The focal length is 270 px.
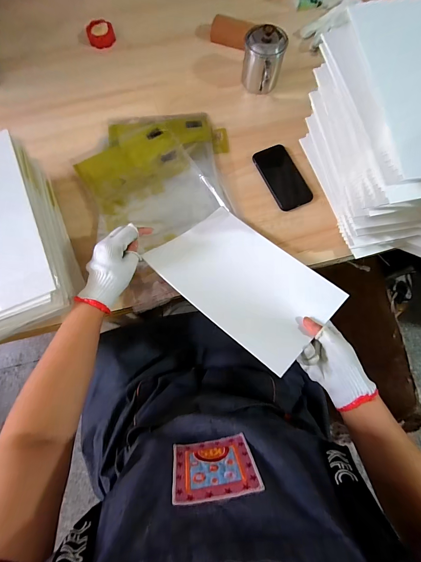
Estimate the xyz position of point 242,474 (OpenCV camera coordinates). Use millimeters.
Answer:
(30, 182, 257)

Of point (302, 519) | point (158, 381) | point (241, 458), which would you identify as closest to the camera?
point (302, 519)

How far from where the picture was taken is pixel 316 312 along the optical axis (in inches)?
17.40

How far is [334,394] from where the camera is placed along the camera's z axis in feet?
1.30

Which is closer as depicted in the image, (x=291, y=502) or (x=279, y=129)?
(x=291, y=502)

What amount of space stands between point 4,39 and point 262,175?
70.6 centimetres

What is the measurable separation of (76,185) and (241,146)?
1.206ft

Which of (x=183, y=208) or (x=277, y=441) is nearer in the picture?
(x=277, y=441)

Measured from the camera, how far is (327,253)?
1.792ft

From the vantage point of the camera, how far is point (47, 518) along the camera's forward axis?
253 mm

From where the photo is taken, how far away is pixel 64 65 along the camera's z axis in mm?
668

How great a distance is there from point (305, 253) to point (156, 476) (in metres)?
0.44

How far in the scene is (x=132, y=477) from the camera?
263 mm

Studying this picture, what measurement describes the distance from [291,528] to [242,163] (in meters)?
0.59

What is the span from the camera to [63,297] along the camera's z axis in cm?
42.1

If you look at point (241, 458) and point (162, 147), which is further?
point (162, 147)

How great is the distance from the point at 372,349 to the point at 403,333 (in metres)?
0.53

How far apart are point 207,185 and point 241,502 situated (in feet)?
1.70

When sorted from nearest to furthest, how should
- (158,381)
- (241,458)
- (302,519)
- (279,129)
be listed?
(302,519) < (241,458) < (158,381) < (279,129)

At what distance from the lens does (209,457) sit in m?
0.28

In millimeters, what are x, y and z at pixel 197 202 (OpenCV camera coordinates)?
(-27, -163, 568)

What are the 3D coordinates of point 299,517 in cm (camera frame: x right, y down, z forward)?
(7.1, 18.8, 21.7)

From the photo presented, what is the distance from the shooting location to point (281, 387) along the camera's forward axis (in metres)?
0.52
